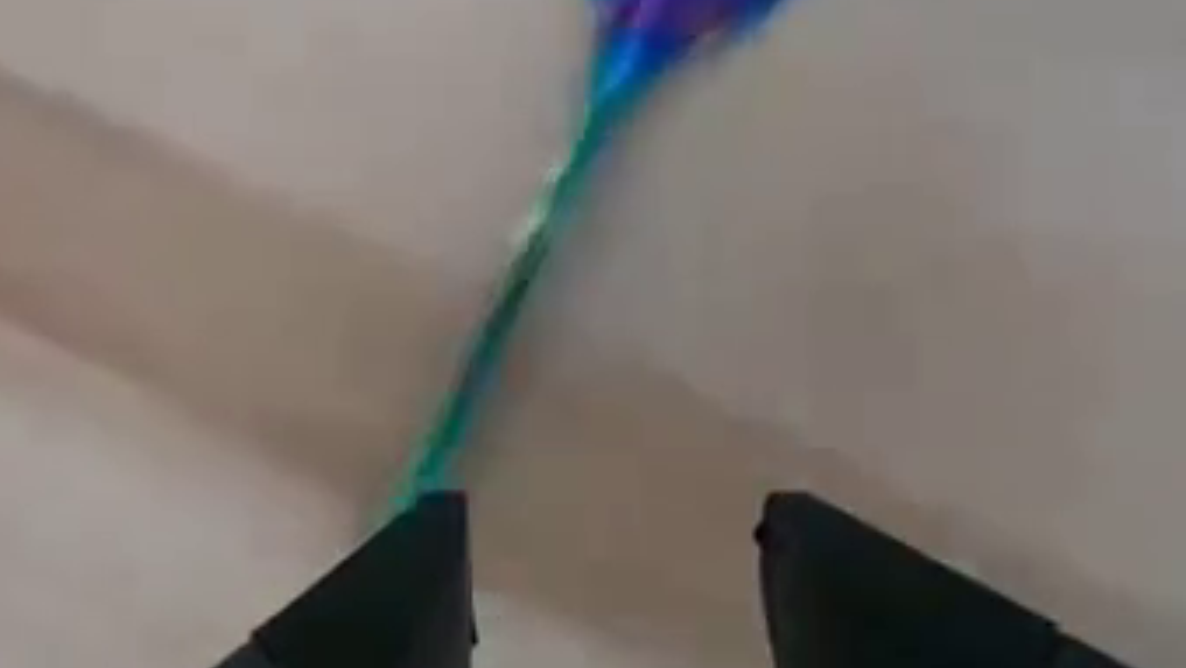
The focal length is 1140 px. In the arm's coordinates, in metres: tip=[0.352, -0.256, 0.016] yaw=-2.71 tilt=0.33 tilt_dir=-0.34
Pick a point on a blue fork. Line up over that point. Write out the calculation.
Blue fork: pixel (613, 71)
Going straight down, the gripper lands at: (650, 500)
Error right in the image ≈ -0.004 m
Error up in the image ≈ 0.046 m
Image right, in the arm's axes = (cos(yaw), sin(yaw)) = (cos(-2.71), sin(-2.71)) = (-0.908, -0.418)
Image up, in the arm's axes = (-sin(yaw), cos(yaw)) = (0.418, -0.908)
Move = error right * image right + error up * image up = -0.004 * (-0.908, -0.418) + 0.046 * (0.418, -0.908) = (0.023, -0.040) m
Goal = tip + move = (0.352, -0.256) + (0.023, -0.040) = (0.375, -0.296) m
Distance to move = sqrt(0.023^2 + (-0.040)^2) = 0.046 m
Lined up to begin with (within 0.02 m)? 0.046 >= 0.02, so no
